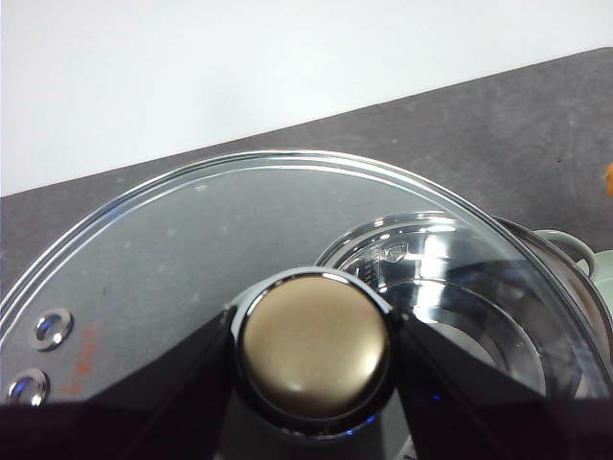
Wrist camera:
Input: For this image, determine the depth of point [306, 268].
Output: approximately 4.7 inches
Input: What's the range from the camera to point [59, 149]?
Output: approximately 29.4 inches
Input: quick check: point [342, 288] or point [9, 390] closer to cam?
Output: point [342, 288]
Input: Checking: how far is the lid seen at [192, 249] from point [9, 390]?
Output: approximately 3.1 inches
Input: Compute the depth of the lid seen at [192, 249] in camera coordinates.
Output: approximately 7.2 inches
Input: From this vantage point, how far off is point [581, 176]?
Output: approximately 25.8 inches
